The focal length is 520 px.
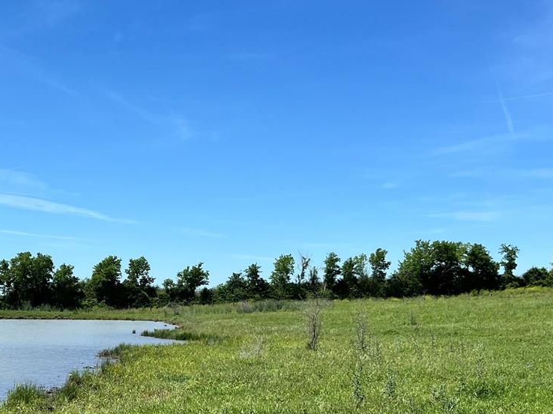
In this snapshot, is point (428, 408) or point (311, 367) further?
point (311, 367)

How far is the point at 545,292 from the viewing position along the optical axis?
60118 millimetres

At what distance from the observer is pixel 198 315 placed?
59.5 metres

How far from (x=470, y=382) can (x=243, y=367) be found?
808cm

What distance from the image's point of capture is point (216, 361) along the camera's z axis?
69.1 feet

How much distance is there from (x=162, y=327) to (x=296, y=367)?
1356 inches

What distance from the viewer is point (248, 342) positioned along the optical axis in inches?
1081

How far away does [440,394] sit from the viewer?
42.1ft

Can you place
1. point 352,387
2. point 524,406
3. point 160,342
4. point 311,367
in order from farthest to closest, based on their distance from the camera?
1. point 160,342
2. point 311,367
3. point 352,387
4. point 524,406

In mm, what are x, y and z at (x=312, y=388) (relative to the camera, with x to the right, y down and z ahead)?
(1013, 5175, 14660)

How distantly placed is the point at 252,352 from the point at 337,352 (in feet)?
12.3

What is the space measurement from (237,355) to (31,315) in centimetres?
5754

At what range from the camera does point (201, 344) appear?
28456 mm

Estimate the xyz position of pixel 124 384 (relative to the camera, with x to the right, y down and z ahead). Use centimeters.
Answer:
(-505, 593, 1738)

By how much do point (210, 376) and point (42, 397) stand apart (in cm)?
511

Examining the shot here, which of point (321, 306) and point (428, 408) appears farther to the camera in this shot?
point (321, 306)

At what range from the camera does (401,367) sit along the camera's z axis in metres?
17.4

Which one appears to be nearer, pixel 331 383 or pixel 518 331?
pixel 331 383

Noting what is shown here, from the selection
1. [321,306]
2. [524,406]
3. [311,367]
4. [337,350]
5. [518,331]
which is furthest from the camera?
[321,306]

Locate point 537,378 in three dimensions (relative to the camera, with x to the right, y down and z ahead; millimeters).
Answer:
(7670, 5045, 15006)

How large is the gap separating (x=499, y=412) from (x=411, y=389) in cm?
299

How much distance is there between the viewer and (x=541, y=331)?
25.3m

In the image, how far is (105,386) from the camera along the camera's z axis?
57.2 feet
